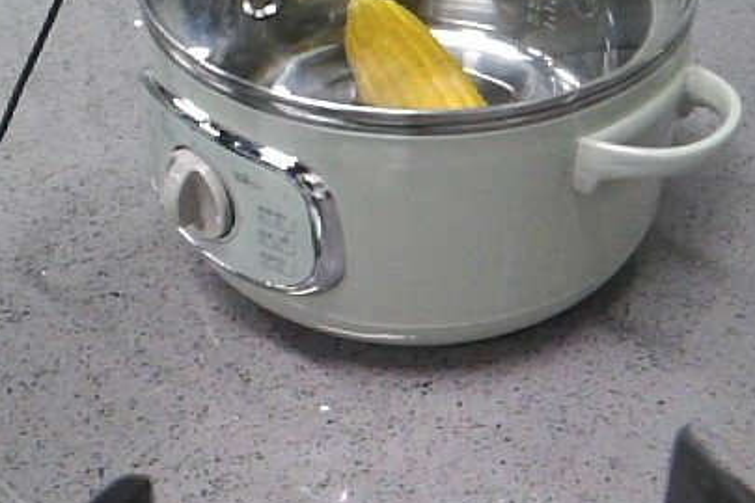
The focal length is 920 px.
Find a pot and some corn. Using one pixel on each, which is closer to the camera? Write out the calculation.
Pot: at (396, 226), depth ≈ 34.6 cm
Corn: at (405, 67), depth ≈ 42.4 cm
Comparison: 34.6 < 42.4
Answer: pot
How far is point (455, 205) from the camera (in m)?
0.342
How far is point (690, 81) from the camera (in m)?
0.369
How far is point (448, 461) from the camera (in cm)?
38.4
